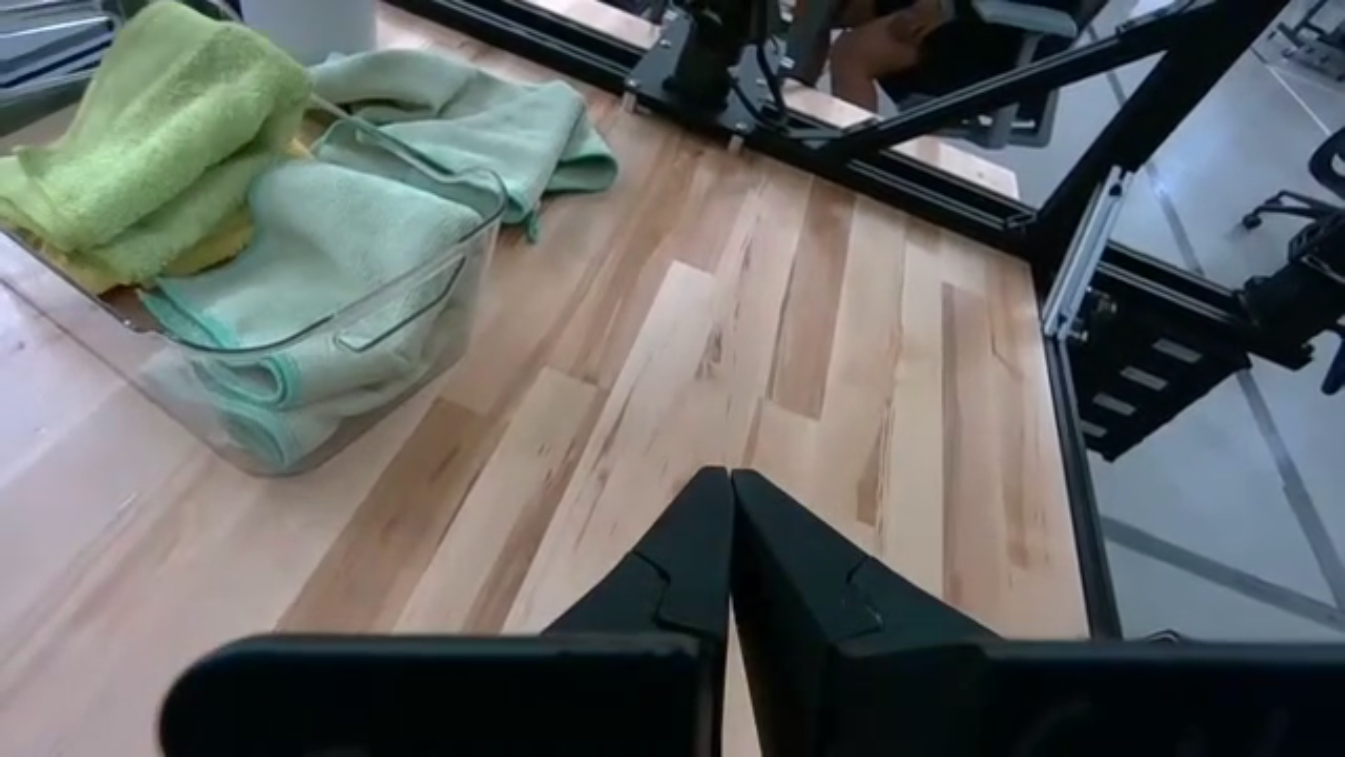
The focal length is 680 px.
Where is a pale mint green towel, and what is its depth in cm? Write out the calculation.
Position in the image: (358, 230)
Opposite edges: (216, 411), (430, 193)
Apparent size = √((430 - 216)² + (411 - 193)²) = 305 px
Actual size ≈ 14.4 cm
Distance = focal length · actual size / apparent size = 680 · 14.4 / 305 = 32.1 cm
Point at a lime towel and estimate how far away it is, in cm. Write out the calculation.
Position in the image: (118, 192)
Opposite edges: (89, 87), (227, 216)
Apparent size = √((227 - 89)² + (216 - 87)²) = 189 px
Actual size ≈ 9.4 cm
Distance = focal length · actual size / apparent size = 680 · 9.4 / 189 = 33.8 cm
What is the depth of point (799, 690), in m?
0.07
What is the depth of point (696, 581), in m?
0.07
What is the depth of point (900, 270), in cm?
59.2
